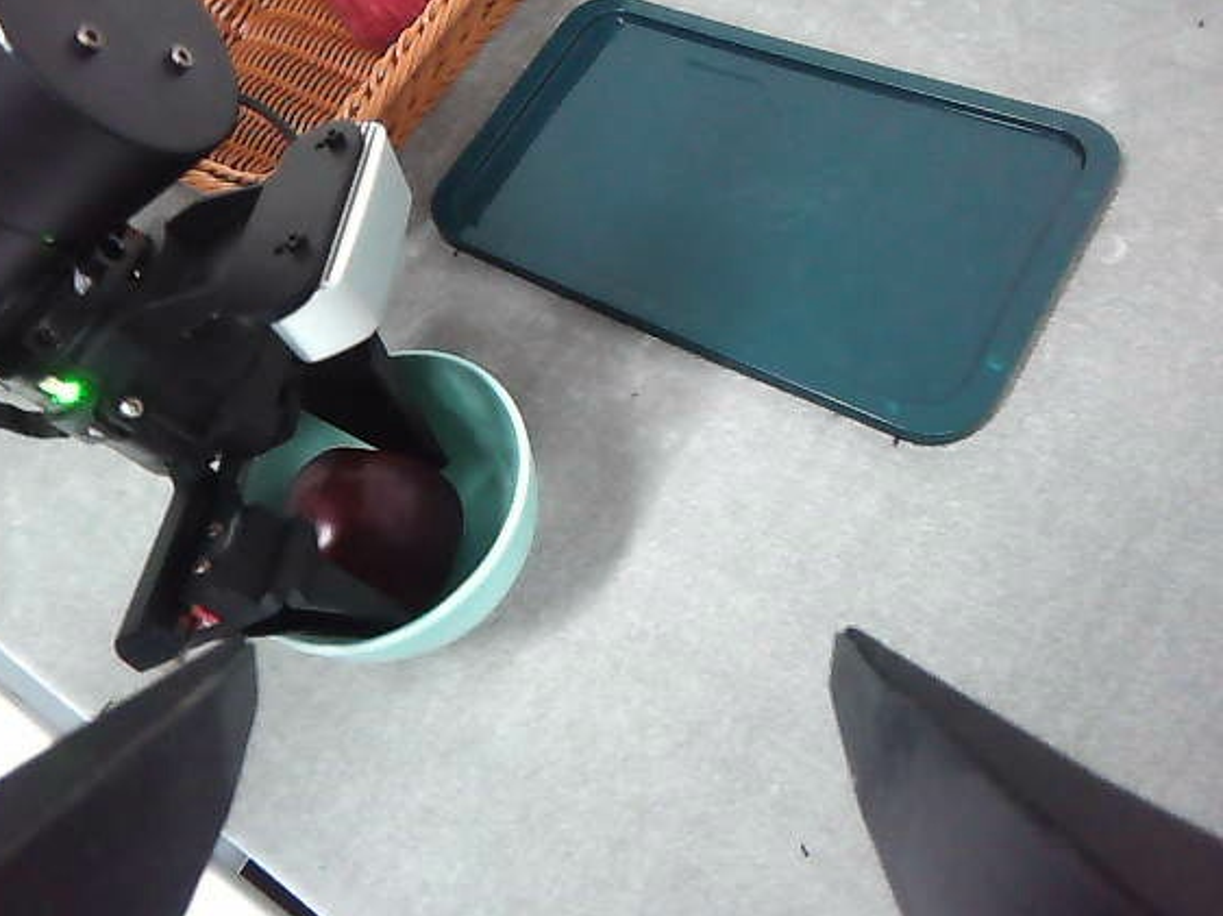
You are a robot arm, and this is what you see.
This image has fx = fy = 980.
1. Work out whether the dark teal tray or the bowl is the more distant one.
That would be the dark teal tray.
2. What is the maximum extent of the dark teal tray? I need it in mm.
275 millimeters, roughly.
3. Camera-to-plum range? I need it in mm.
It's 324 millimeters away.
